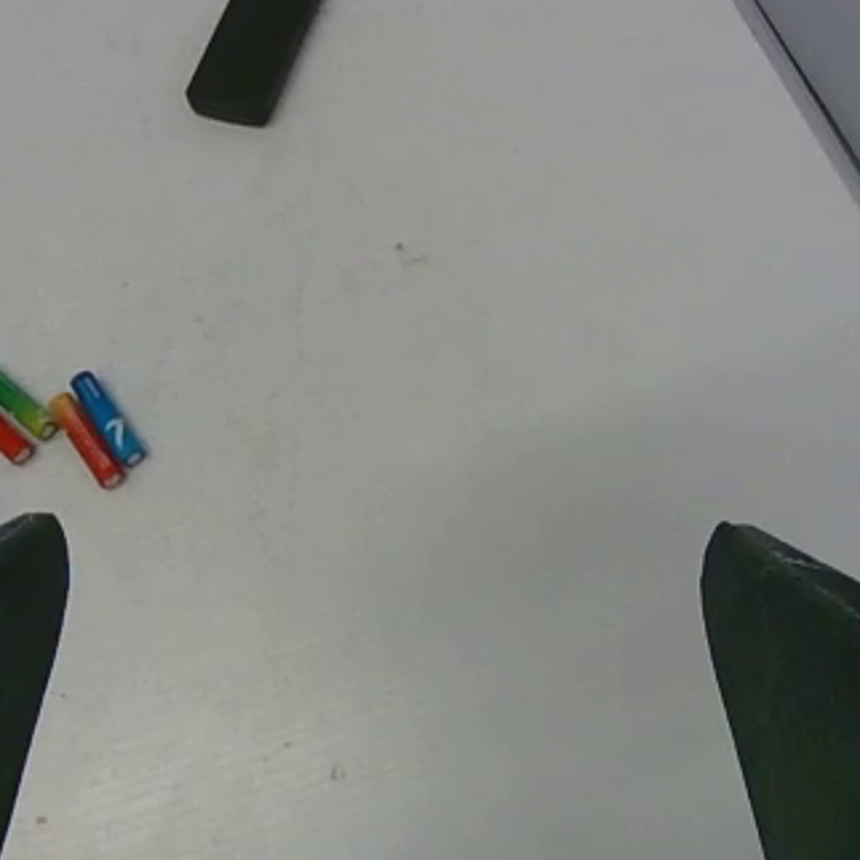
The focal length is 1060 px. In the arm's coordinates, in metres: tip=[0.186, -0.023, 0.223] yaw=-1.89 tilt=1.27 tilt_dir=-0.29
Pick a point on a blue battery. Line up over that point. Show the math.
Blue battery: at (100, 407)
Spot straight below the gripper: (435, 728)
Gap right in the picture ≈ -0.127 m
Gap up in the picture ≈ 0.117 m
Picture right, in the arm's axes = (cos(yaw), sin(yaw)) = (cos(-1.89), sin(-1.89)) = (-0.314, -0.949)
Picture up, in the arm's axes = (-sin(yaw), cos(yaw)) = (0.949, -0.314)
Move = gap right × picture right + gap up × picture up = -0.127 × (-0.314, -0.949) + 0.117 × (0.949, -0.314) = (0.151, 0.084) m
New position = tip + move = (0.186, -0.023) + (0.151, 0.084) = (0.337, 0.061) m
Length of the move = √(0.151² + 0.084²) = 0.173 m
Lined up before moving (within 0.02 m)? 0.173 ≥ 0.02, so no
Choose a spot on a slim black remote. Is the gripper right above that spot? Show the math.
Slim black remote: at (236, 86)
Spot straight below the gripper: (435, 728)
Gap right in the picture ≈ -0.084 m
Gap up in the picture ≈ 0.267 m
Picture right, in the arm's axes = (cos(yaw), sin(yaw)) = (cos(-1.89), sin(-1.89)) = (-0.314, -0.949)
Picture up, in the arm's axes = (-sin(yaw), cos(yaw)) = (0.949, -0.314)
Move = gap right × picture right + gap up × picture up = -0.084 × (-0.314, -0.949) + 0.267 × (0.949, -0.314) = (0.280, -0.004) m
New position = tip + move = (0.186, -0.023) + (0.280, -0.004) = (0.466, -0.027) m
Length of the move = √(0.280² + (-0.004)²) = 0.280 m
Lined up (within 0.02 m)? 0.280 ≥ 0.02, so no
